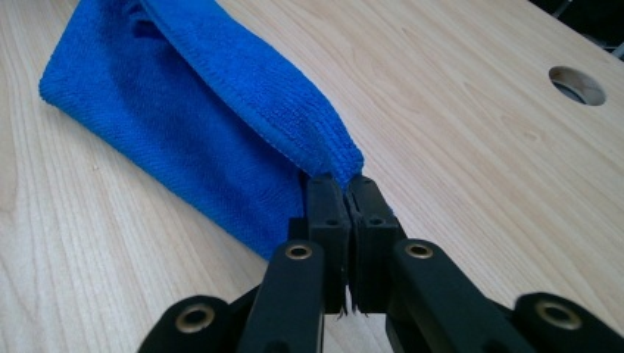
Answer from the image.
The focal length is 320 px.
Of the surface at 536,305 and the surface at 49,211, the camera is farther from the surface at 49,211.
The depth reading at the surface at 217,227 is 6 inches.
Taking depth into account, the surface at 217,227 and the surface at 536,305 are 5 inches apart.
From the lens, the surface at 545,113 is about 10 inches away.
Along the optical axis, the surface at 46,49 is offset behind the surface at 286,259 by 6 inches.
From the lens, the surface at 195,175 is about 6 inches away.
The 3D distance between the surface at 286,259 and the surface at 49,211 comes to 6 inches.
